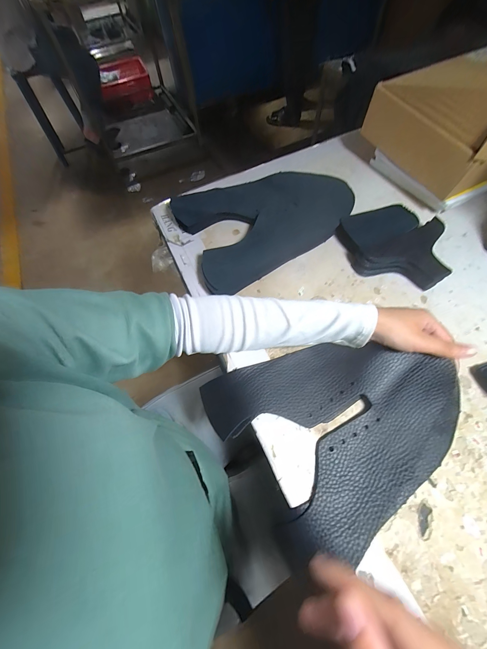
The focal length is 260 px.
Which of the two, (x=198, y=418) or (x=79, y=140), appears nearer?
(x=198, y=418)

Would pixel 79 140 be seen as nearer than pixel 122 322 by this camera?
No

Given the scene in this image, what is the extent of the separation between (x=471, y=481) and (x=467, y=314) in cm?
21.2

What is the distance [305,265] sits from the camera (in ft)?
1.339

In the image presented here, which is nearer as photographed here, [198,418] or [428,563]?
[428,563]

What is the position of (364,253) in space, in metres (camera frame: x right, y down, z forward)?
(0.176, -0.103, 0.373)

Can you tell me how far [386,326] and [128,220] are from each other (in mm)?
1908

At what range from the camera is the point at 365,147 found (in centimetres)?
50.7

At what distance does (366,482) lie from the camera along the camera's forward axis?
271mm

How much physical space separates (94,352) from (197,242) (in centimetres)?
28.9

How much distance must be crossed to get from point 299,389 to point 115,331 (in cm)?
21.7

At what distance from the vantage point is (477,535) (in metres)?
0.250

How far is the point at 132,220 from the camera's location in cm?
176.9

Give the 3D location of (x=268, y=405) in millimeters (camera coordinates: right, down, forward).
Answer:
(30, 97, 310)

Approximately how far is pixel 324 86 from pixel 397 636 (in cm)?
181.3

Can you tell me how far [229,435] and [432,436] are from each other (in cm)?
23.1

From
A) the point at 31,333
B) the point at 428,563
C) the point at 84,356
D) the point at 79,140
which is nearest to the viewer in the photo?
the point at 31,333

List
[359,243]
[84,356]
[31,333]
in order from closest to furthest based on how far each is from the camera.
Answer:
[31,333] < [84,356] < [359,243]

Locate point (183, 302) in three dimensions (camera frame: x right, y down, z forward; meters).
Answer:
(-0.077, -0.029, 0.329)

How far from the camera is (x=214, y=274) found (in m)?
0.389

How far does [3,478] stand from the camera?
0.133 meters

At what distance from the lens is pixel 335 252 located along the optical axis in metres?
0.415

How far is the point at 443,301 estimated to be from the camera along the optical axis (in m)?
0.367
